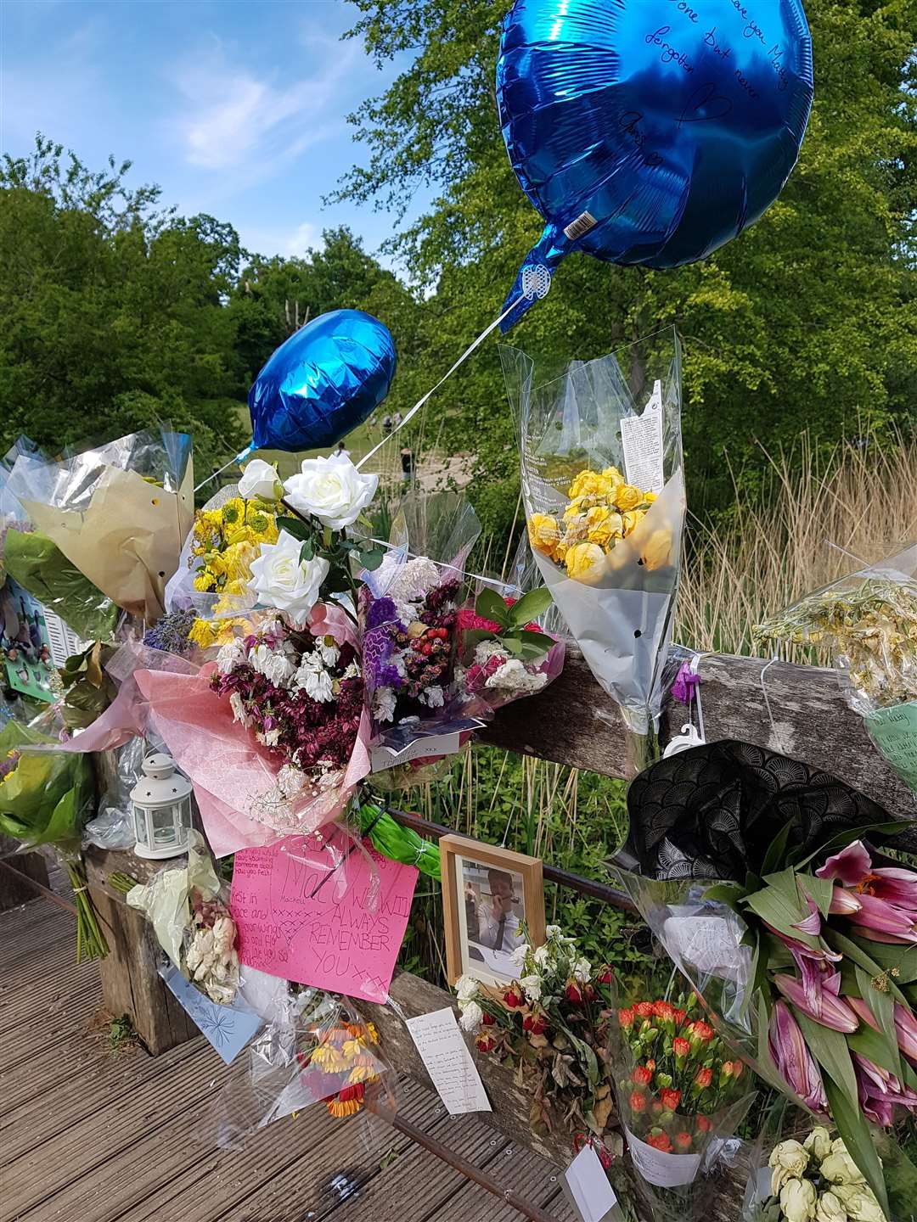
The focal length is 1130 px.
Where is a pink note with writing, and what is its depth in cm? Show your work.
Location: (323, 914)
Endpoints: (233, 882), (402, 938)
Size in the image = sqrt((402 - 233)**2 + (938 - 882)**2) = 178 px
Actual size ~ 28.3 cm
Distance = focal length * actual size / size in the image = 1130 * 28.3 / 178 = 179.7 cm
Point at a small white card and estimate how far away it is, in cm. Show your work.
Location: (644, 444)
Endpoints: (644, 490), (657, 380)
Size in the image = sqrt((657 - 644)**2 + (490 - 380)**2) = 111 px
Actual size ~ 12.5 cm
Distance = focal length * actual size / size in the image = 1130 * 12.5 / 111 = 127.3 cm
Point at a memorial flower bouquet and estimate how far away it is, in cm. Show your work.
Location: (608, 510)
Endpoints: (589, 363), (637, 770)
Size in the image = sqrt((637 - 589)**2 + (770 - 363)**2) = 410 px
Actual size ~ 46.8 cm
Distance = focal length * actual size / size in the image = 1130 * 46.8 / 410 = 129.0 cm
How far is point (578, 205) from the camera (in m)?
1.366
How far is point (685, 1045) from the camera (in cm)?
133.2
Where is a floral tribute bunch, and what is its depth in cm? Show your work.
Location: (552, 1030)
Endpoints: (517, 950), (613, 1143)
Size in the image = sqrt((613 - 517)**2 + (1143 - 950)**2) = 216 px
Actual size ~ 29.2 cm
Distance = focal length * actual size / size in the image = 1130 * 29.2 / 216 = 152.8 cm
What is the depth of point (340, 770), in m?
1.456
